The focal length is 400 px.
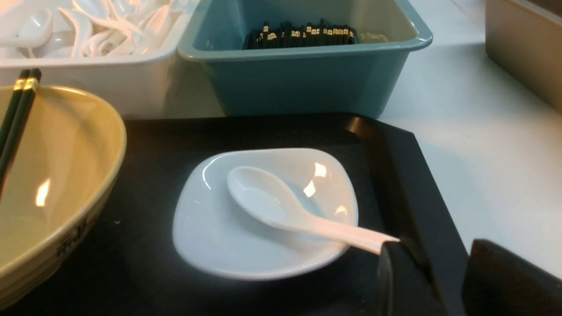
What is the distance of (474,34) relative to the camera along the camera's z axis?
1.845ft

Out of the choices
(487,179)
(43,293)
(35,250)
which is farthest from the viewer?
(487,179)

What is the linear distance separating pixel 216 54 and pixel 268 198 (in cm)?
14.3

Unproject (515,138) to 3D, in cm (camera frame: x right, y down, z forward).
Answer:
(21.3, -2.5, 37.8)

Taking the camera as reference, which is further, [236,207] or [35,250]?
[236,207]

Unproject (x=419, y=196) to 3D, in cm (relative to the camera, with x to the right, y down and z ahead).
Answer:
(9.4, 2.2, 28.7)

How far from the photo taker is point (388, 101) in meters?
0.45

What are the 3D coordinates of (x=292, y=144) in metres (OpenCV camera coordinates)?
(0.003, -0.020, 0.391)

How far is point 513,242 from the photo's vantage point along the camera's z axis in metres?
0.29

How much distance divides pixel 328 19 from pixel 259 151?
13.75 inches

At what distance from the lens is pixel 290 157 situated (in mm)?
328

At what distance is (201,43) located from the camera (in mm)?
397

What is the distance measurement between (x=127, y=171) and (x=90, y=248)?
0.09 meters

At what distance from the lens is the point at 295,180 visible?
32.2 centimetres

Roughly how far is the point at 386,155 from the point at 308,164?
67mm

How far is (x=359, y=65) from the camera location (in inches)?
14.35

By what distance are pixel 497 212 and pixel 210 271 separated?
22.1cm

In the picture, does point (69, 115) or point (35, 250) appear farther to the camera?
point (69, 115)

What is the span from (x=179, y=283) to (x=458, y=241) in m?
0.19

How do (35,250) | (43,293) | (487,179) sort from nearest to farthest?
(35,250) → (43,293) → (487,179)

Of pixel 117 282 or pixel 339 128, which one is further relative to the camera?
pixel 339 128

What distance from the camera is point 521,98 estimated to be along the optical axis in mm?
429

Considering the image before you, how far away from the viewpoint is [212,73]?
36.9 cm
